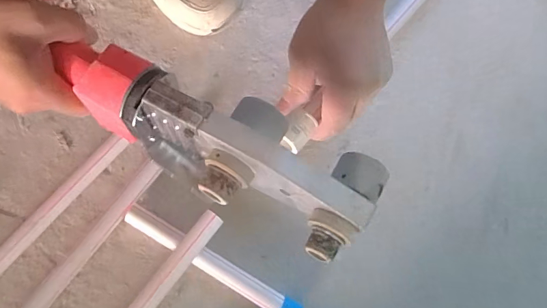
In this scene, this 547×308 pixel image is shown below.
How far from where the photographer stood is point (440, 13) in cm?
50.5

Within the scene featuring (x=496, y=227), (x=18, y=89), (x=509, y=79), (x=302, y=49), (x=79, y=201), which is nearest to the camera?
(x=18, y=89)

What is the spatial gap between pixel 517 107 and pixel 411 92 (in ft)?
0.410

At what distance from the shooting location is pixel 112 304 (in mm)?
377

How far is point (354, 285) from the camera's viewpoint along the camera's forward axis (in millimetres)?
419

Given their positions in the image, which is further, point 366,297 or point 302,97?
point 366,297

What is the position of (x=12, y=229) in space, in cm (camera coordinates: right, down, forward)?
(-27.6, 7.9, 38.1)

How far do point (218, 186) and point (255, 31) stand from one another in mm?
269

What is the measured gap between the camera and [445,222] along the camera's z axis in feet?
1.481

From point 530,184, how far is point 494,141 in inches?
2.28

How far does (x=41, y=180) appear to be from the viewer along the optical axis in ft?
1.300

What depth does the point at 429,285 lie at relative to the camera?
1.421ft

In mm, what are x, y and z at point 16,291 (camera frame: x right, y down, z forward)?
(-263, 140, 369)

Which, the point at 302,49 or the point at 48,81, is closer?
the point at 48,81

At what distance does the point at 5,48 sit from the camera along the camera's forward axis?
0.259 m

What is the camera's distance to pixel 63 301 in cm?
36.8

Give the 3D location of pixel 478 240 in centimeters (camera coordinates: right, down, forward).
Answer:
(21.2, 9.1, 45.0)

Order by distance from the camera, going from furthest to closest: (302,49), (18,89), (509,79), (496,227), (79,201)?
(509,79), (496,227), (79,201), (302,49), (18,89)

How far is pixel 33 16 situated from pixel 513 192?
1.632ft

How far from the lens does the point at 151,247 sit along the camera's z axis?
1.301 ft

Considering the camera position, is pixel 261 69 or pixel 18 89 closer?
pixel 18 89

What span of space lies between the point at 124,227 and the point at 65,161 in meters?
0.101

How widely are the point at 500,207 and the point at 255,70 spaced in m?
0.307
